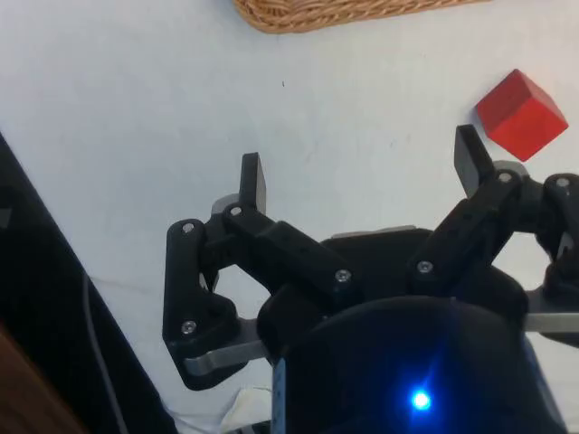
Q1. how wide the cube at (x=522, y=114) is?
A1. Looks like 6.3 centimetres.

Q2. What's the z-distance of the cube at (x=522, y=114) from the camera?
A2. Maybe 45.9 centimetres.

